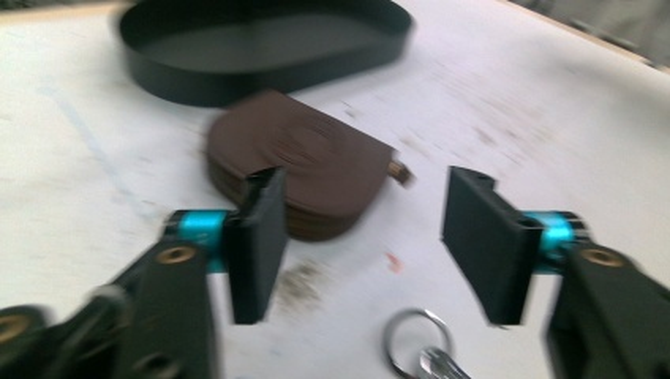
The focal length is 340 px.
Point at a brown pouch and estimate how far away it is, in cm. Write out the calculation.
Position in the image: (271, 133)
Edges: (212, 125), (367, 204)
Apparent size = √((367 − 212)² + (204 − 125)²) = 174 px
Real size ≈ 10.2 cm
Depth = focal length × real size / apparent size = 340 × 10.2 / 174 = 19.9 cm
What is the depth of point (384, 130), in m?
0.275
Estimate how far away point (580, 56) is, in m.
0.479
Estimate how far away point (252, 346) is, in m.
0.148
